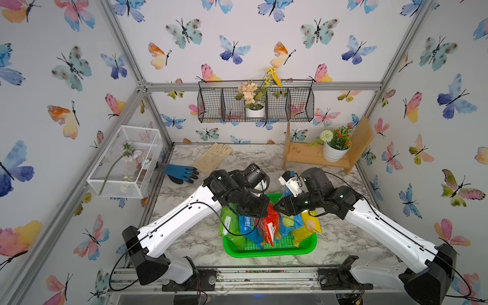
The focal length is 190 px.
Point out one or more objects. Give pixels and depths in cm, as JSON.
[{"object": "white pot beige flowers", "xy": [255, 105], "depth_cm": 91.4}, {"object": "pink artificial flower stem", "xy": [126, 151], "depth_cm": 75.4}, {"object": "white pot green plant", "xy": [336, 142], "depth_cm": 97.8}, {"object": "wooden corner shelf", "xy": [294, 151], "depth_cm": 109.4}, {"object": "white wire mesh box", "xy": [125, 168], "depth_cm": 74.0}]
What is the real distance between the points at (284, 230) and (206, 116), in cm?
67.5
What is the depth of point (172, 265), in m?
0.52
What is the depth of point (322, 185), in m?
0.57
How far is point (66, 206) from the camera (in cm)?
52.9
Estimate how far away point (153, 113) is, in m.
1.06
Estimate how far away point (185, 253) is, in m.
0.83
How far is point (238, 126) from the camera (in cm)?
116.7
